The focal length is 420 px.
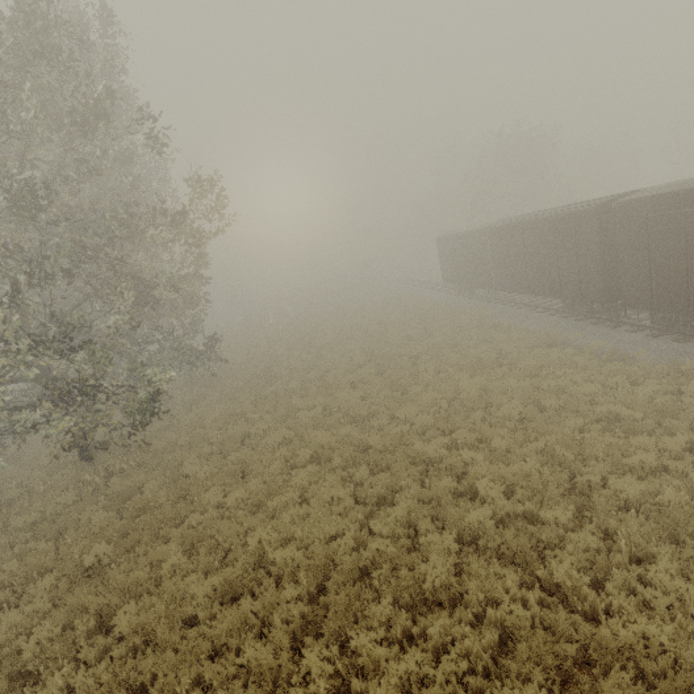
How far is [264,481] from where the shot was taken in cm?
1177

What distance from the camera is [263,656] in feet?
19.6

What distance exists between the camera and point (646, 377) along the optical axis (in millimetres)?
12735

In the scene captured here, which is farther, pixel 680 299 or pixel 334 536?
pixel 680 299

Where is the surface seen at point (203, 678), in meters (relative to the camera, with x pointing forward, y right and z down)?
(6.29, -2.14, 4.94)

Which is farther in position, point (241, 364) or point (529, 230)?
point (241, 364)

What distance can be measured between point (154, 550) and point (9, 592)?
3299 millimetres

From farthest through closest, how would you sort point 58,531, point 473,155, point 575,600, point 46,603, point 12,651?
1. point 473,155
2. point 58,531
3. point 46,603
4. point 12,651
5. point 575,600

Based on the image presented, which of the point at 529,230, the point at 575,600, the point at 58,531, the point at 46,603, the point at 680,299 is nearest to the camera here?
the point at 575,600

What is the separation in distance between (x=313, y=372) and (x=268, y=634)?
46.2 feet

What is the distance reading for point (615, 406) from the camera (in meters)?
10.7

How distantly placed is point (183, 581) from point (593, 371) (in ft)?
43.7

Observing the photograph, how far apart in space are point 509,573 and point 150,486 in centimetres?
1002

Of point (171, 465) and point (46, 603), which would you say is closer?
point (46, 603)

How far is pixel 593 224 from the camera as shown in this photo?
615 inches

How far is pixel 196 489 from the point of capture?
11.7m

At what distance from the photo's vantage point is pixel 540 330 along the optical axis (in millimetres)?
18559

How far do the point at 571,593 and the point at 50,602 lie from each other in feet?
31.1

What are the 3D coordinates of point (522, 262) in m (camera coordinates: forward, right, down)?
(21.22, 8.83, -4.27)

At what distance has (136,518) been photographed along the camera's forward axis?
1123cm
